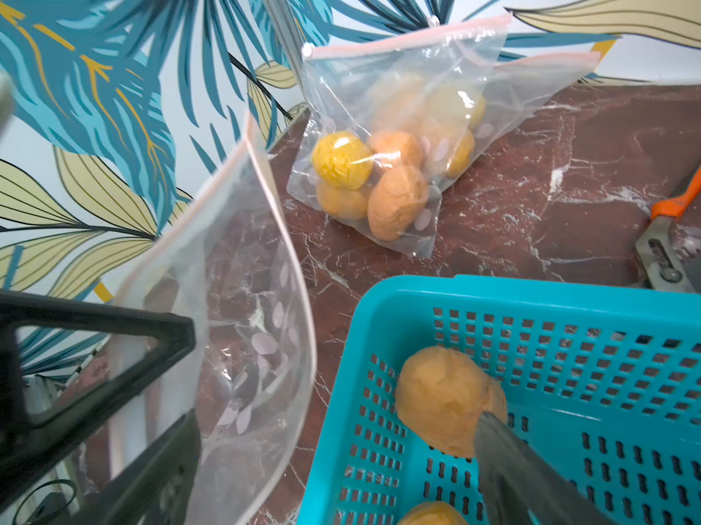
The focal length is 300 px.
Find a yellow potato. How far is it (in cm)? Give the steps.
Position in the image: (343, 162)
Edges: (321, 139), (364, 182)
Span in pixels = sqrt((364 - 321)^2 + (182 - 139)^2) = 61 px
Actual span ≈ 6.9 cm
Distance = focal length * actual span / span in pixels = 300 * 6.9 / 61 = 33.9 cm
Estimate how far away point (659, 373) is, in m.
0.169
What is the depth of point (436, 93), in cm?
29.4
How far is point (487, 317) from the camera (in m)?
0.203
